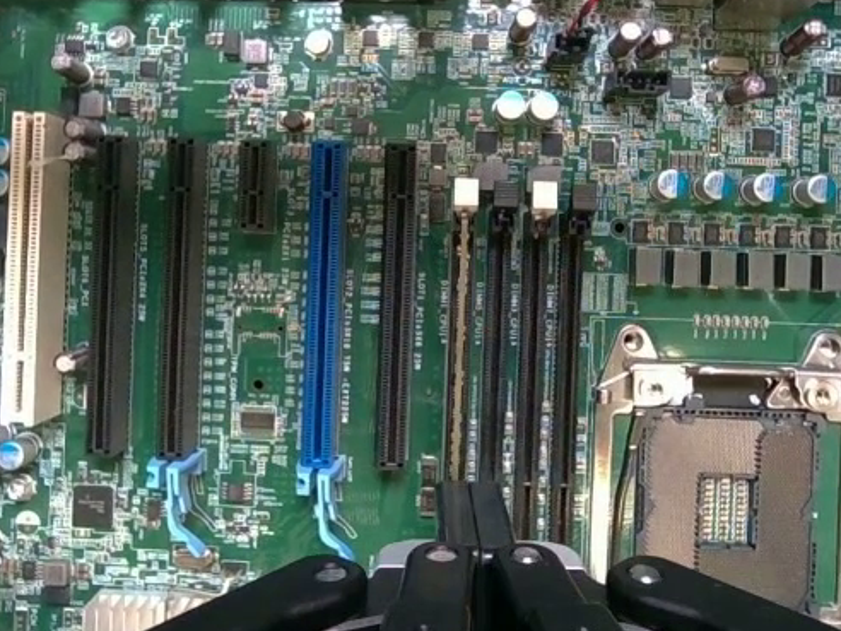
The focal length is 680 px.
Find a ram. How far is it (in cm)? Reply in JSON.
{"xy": [460, 327], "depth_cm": 19.0}
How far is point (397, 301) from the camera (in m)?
0.187
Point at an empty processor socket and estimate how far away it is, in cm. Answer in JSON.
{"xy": [729, 489], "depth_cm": 19.2}
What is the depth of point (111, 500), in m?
0.195
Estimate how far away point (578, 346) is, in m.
0.191
